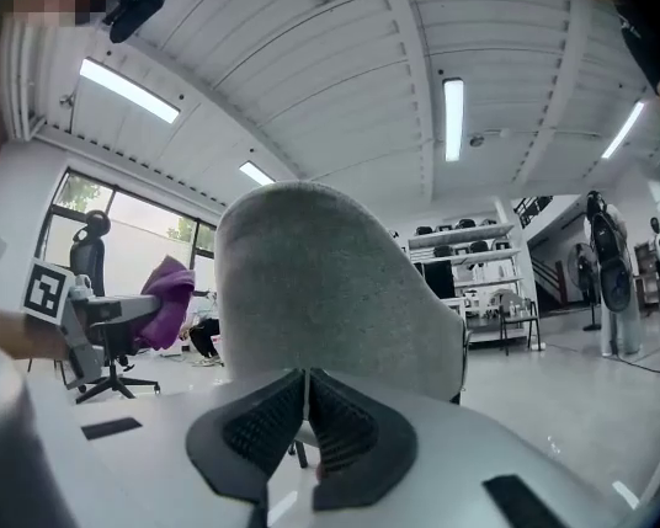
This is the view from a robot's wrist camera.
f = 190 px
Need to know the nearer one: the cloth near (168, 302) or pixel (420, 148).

cloth near (168, 302)

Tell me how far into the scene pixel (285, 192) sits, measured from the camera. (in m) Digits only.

0.18

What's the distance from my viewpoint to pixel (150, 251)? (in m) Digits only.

2.51

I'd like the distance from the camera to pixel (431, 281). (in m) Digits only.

2.21

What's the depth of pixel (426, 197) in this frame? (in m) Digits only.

3.50

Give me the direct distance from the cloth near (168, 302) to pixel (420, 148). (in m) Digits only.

3.28

